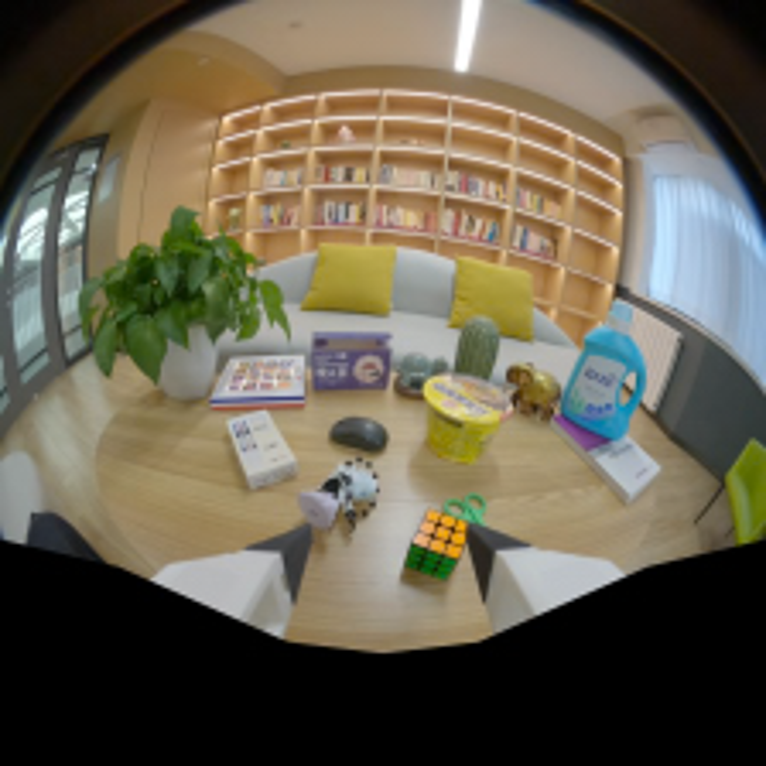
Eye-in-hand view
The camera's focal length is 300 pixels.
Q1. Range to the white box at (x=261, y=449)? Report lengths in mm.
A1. 406 mm, roughly.

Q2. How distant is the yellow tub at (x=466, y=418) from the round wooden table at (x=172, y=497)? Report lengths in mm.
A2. About 432 mm.

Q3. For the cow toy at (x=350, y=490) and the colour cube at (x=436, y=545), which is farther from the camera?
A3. The cow toy, it's more distant.

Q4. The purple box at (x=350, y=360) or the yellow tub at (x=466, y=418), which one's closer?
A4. It's the yellow tub.

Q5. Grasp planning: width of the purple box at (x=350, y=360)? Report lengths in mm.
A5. Best guess: 153 mm.

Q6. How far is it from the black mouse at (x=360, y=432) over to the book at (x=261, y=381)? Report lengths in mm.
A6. Straight line: 261 mm.

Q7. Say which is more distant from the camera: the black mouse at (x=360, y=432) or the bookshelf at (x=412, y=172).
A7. The farther one is the bookshelf.

